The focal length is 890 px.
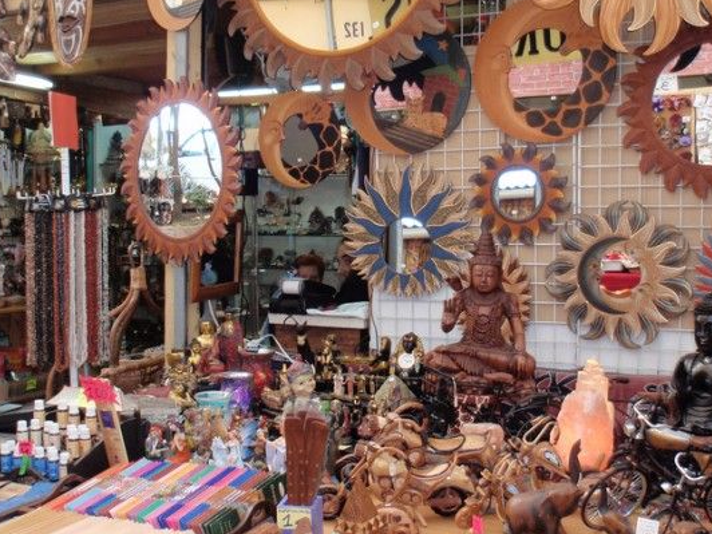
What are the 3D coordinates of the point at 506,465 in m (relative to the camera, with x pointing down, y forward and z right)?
(0.58, 2.65, 0.44)

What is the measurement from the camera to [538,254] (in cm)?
367

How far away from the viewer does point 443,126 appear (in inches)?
151

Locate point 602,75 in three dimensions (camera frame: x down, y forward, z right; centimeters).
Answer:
(-75, 350, 97)

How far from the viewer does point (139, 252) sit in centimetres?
522

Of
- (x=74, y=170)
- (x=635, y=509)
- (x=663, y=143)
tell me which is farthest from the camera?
(x=74, y=170)

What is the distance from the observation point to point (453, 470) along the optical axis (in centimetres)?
274

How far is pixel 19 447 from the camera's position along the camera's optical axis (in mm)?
3489

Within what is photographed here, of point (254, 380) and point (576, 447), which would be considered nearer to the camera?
point (576, 447)

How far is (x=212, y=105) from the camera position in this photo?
164 inches

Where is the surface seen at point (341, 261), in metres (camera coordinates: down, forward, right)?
(-0.03, 4.89, -0.08)

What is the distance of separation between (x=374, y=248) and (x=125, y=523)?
178cm

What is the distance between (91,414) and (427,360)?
4.56 ft

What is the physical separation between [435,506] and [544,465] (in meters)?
0.37

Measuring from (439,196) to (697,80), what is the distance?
1105 millimetres

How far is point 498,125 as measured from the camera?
3.68 m

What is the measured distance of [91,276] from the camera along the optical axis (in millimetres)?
4666

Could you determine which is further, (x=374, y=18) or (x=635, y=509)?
(x=374, y=18)

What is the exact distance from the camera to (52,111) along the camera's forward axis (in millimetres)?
4140

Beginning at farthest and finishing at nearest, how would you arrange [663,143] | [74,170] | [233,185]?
[74,170], [233,185], [663,143]

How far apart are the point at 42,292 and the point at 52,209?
432 mm

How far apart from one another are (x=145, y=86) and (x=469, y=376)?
4828 mm

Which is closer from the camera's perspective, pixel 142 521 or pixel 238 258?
pixel 142 521
